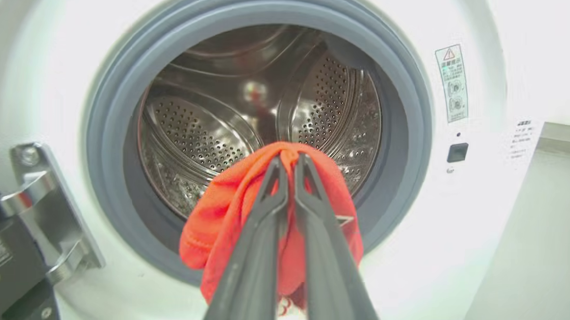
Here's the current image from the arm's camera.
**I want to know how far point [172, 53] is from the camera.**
0.197 metres

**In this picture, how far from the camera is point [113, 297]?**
0.303 metres

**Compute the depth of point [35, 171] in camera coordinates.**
0.220 metres

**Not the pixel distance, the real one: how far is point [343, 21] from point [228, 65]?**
0.410 metres

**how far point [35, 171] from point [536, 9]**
0.463 metres

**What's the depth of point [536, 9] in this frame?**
0.202 metres

